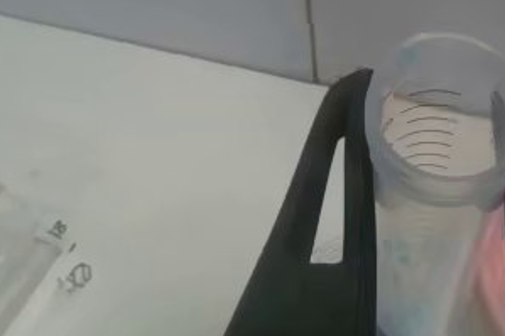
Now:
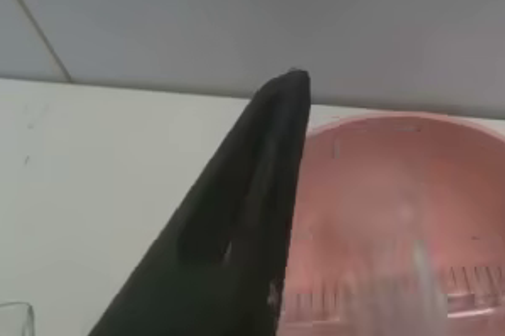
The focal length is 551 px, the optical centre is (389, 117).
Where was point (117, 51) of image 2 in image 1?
[368, 60]
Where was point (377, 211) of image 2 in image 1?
out of view
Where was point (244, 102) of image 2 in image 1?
[454, 113]
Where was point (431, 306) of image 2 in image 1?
out of view
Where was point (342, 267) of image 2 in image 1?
out of view
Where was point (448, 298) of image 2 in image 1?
out of view
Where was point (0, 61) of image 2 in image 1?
[273, 55]
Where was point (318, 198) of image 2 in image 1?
out of view
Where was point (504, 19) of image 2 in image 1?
out of view
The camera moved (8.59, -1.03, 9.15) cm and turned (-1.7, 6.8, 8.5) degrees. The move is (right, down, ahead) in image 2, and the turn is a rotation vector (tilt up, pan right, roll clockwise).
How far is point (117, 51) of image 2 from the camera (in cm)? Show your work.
Same point in image 1: (368, 60)
Lens distortion: small
Without the rotation = (368, 60) rotated by (1.7, -6.8, -8.5) degrees = (292, 51)
Disparity in x = 292 - 117 = 175 px
Pixels from centre = 292 - 389 = -97 px
Depth = (focal length × move right - pixels from centre × move ahead) / disparity = (551 × 8.59 - (-97) × 9.15) / 175 = (4733.09 - (-887.55)) / 175 = 5620.64 / 175 = 32.1 cm
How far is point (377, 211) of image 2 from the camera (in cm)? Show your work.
Same point in image 1: out of view, so can't triangulate
Depth ≈ 24.5 cm
